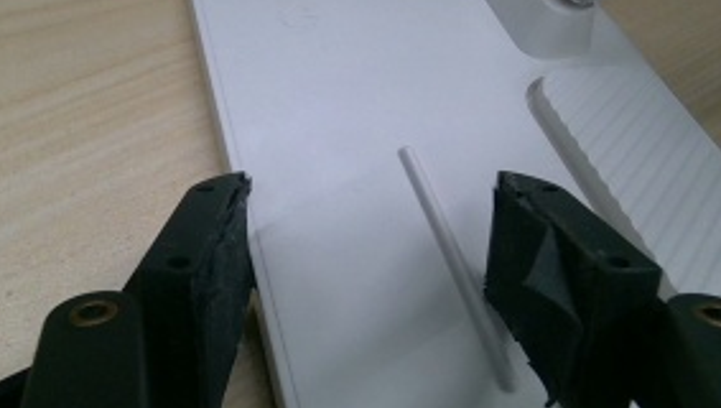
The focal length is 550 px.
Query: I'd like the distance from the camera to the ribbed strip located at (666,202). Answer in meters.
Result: roughly 0.123 meters
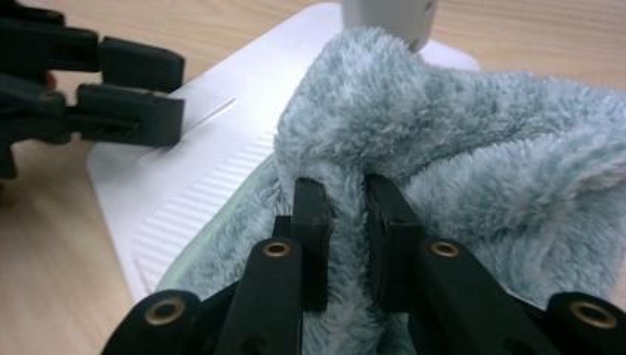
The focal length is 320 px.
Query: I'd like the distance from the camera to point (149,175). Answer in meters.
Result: roughly 0.150 meters
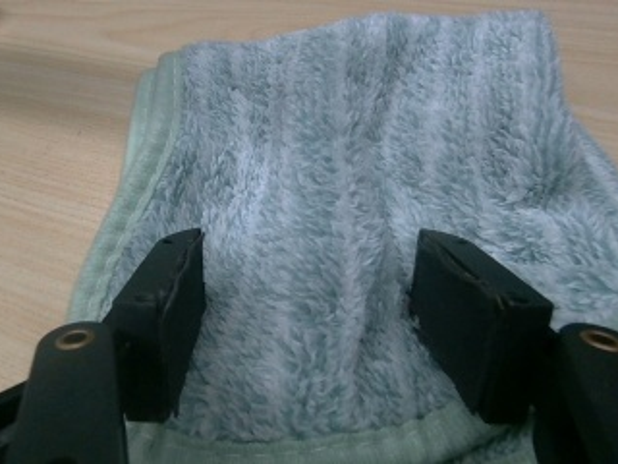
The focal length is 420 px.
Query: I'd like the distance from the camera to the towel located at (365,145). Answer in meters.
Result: roughly 0.119 meters
